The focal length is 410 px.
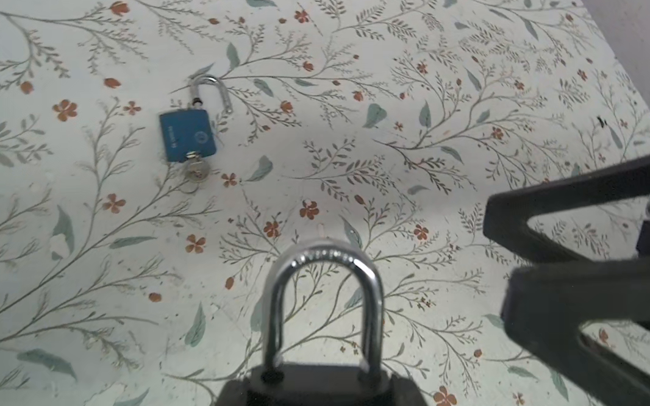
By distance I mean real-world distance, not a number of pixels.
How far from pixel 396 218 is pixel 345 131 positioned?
0.089 meters

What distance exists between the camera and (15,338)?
0.245 meters

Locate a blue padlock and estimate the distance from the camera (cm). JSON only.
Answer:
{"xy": [186, 135], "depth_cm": 31.0}

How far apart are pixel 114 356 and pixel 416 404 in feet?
0.769

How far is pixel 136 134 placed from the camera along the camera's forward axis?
31.1cm

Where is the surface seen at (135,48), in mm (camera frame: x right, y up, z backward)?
(-162, 124, -336)

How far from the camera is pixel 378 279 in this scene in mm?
93

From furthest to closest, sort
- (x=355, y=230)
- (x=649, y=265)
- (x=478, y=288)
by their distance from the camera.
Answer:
(x=478, y=288), (x=355, y=230), (x=649, y=265)

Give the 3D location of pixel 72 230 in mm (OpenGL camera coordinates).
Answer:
(-169, -16, -274)

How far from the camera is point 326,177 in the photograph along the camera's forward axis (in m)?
0.355

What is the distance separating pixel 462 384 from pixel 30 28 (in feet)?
1.408

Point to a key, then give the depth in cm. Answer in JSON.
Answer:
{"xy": [196, 172], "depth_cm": 31.4}

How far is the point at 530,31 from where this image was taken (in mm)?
547

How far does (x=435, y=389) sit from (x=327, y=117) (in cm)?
23.0

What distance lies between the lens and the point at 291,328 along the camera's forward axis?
301 millimetres

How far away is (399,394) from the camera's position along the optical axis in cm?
8.7

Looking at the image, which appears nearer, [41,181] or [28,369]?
[28,369]

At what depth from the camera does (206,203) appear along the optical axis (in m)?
0.311
